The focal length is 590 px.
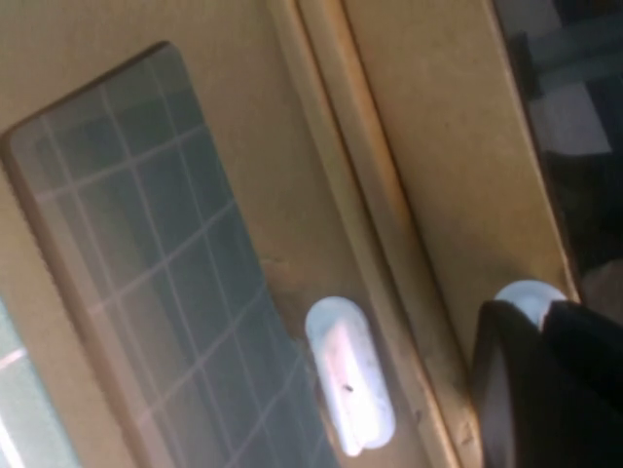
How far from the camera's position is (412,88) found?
4.50 inches

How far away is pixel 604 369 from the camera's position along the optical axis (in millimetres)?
90

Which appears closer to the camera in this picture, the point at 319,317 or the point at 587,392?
the point at 587,392

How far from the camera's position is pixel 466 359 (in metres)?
0.13

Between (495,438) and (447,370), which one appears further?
(447,370)

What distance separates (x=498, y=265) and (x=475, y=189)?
16 mm

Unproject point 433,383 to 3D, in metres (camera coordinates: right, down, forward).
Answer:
(0.029, 0.032, 0.130)

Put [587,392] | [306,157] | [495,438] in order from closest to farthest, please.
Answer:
[587,392] < [495,438] < [306,157]

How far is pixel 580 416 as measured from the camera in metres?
0.07

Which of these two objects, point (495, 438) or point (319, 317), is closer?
point (495, 438)

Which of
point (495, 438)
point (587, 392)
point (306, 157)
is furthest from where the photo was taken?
point (306, 157)

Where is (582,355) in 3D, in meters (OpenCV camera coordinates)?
(0.045, 0.018, 0.095)

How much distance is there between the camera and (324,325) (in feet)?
0.43

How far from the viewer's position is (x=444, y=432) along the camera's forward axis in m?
0.13

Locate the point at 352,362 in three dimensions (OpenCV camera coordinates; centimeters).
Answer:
(1.1, 2.7, 13.2)

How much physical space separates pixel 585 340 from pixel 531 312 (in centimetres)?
1.5

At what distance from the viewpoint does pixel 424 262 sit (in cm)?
12.4

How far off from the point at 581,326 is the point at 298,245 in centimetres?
5.9

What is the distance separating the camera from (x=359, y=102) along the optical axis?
0.12 meters

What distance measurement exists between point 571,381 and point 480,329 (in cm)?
3.6

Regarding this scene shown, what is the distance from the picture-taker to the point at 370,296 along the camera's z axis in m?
0.13

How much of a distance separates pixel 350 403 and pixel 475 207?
0.174ft
